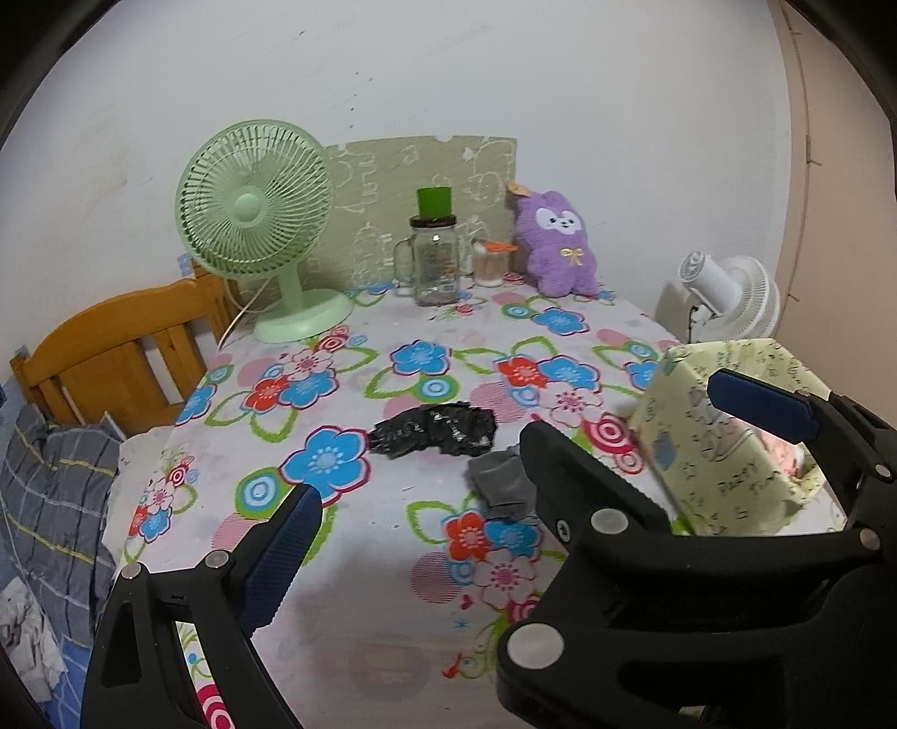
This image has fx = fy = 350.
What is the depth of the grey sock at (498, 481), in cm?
24.1
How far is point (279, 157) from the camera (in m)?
0.291
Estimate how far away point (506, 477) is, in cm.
22.2
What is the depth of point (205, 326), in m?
0.572
